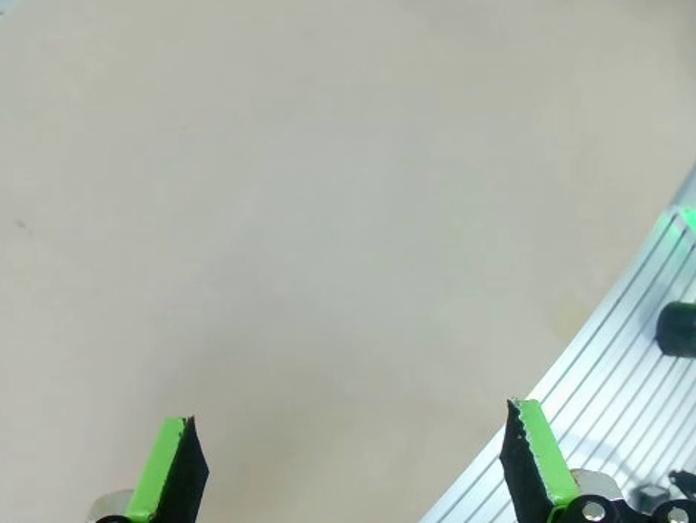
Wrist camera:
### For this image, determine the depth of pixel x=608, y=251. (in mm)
503 millimetres

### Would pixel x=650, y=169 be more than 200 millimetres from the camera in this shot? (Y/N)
Y

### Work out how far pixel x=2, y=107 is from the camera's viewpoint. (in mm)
397 millimetres

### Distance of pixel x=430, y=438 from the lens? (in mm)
458 millimetres

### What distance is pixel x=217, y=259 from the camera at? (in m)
0.431 metres

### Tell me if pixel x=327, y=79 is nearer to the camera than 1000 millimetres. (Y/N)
Y

